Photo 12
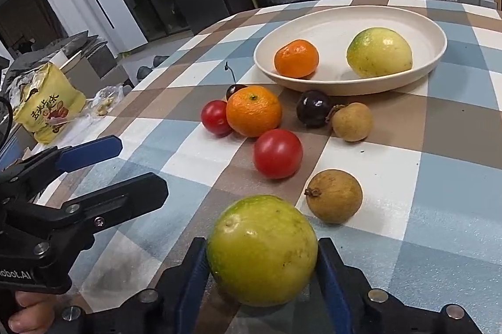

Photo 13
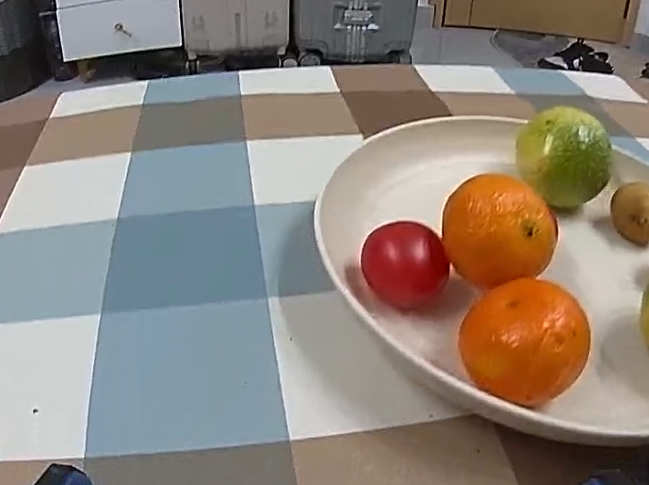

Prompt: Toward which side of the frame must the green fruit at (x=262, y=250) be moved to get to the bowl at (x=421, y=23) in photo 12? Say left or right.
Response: right

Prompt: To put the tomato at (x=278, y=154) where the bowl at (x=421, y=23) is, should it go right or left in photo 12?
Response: right

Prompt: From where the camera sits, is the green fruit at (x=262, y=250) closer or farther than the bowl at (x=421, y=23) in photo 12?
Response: closer

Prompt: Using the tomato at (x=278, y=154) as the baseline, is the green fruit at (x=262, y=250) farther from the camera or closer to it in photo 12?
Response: closer

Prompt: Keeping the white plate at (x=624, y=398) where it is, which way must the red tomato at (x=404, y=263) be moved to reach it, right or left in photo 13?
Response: right

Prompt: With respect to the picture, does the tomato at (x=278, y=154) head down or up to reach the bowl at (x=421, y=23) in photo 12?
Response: up

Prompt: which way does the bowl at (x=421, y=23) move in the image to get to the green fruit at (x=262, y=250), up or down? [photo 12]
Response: down

